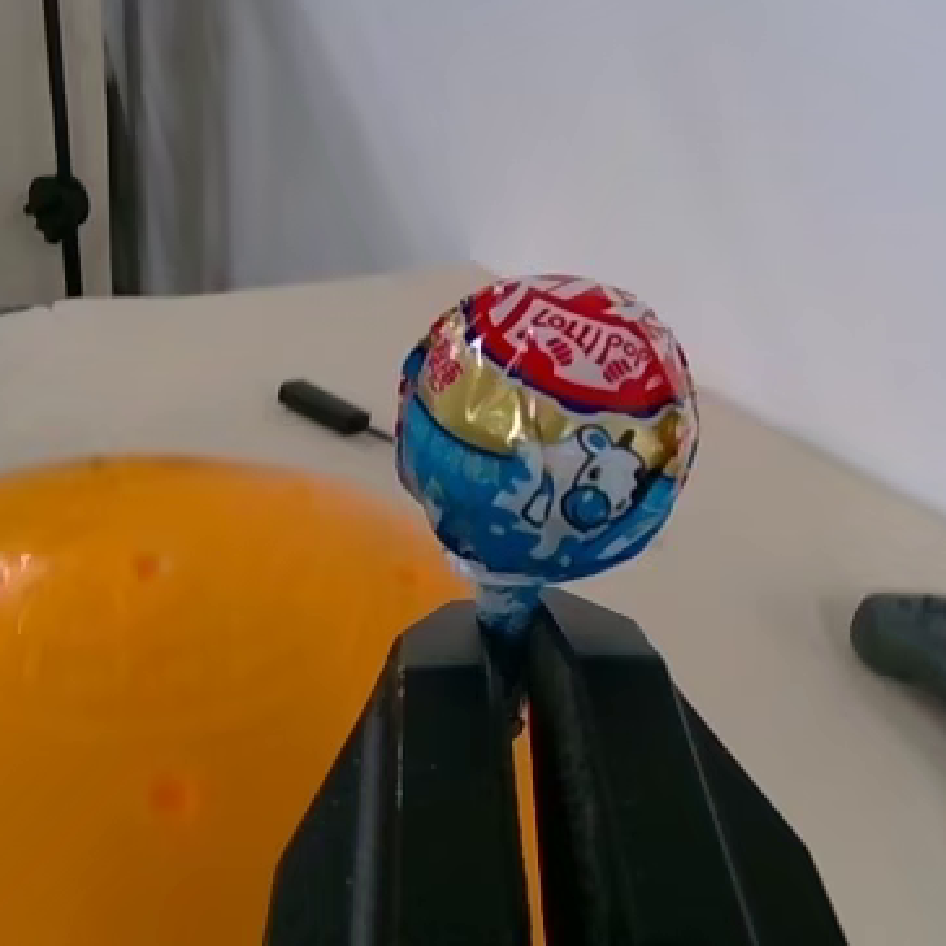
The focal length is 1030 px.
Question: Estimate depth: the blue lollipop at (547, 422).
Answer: Close to 7.9 cm.

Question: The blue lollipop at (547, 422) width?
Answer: roughly 2.6 cm

